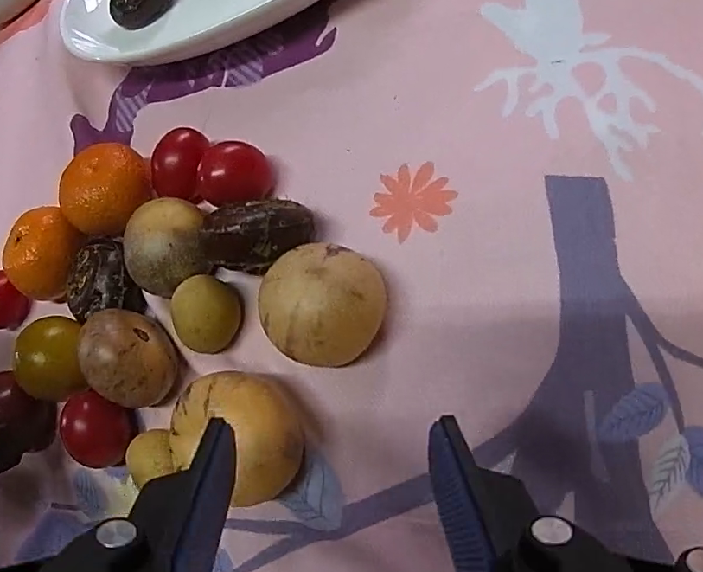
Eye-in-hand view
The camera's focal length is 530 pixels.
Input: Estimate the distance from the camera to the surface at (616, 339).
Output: Approximately 6.3 in.
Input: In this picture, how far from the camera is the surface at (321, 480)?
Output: 6.9 in from the camera.
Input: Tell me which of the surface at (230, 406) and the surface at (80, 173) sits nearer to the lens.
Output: Pretty sure it's the surface at (230, 406).
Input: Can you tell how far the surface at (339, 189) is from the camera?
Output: It's roughly 8.3 in from the lens.
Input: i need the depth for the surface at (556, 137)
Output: It's roughly 7.4 in from the lens.
